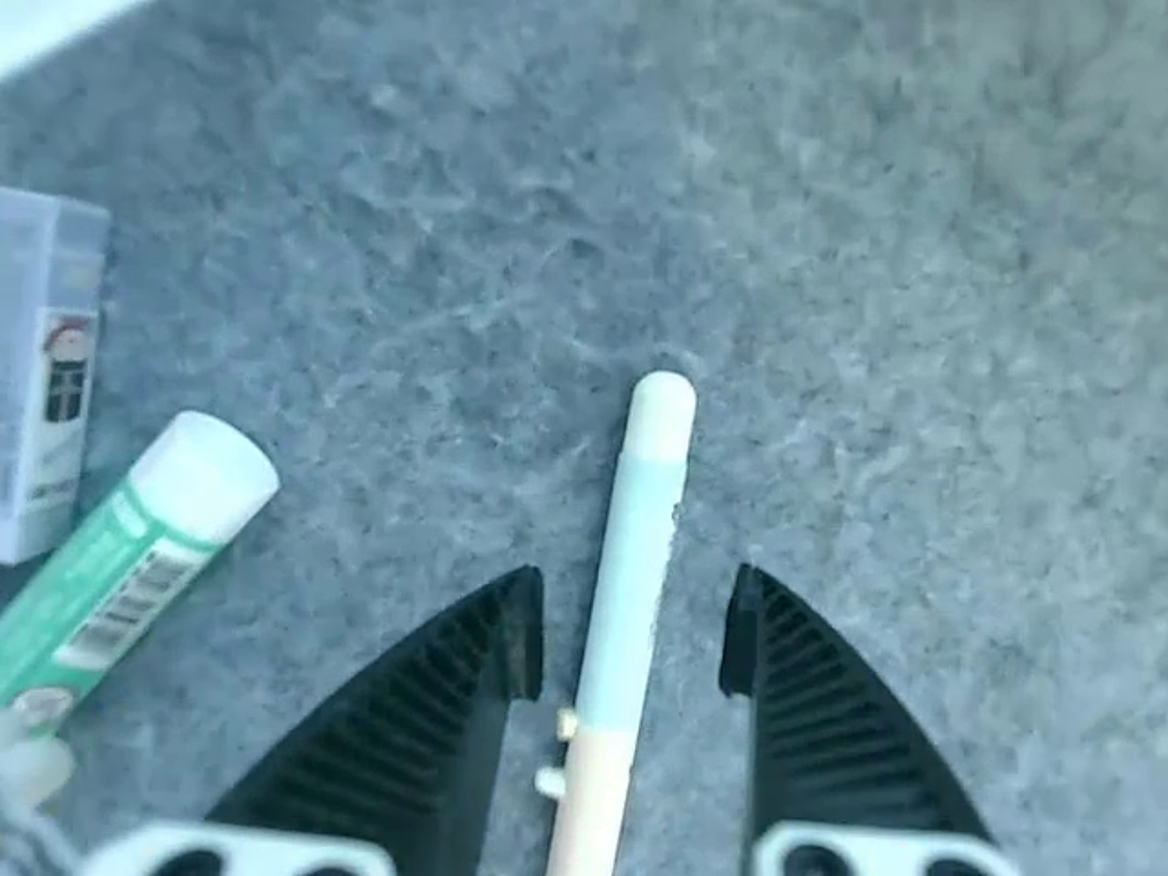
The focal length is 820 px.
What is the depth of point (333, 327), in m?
0.151
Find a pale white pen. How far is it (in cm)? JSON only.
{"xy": [630, 550], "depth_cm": 15.0}
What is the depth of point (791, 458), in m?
0.156
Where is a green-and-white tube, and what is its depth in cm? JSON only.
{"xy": [128, 550], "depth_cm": 13.7}
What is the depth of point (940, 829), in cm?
8.0
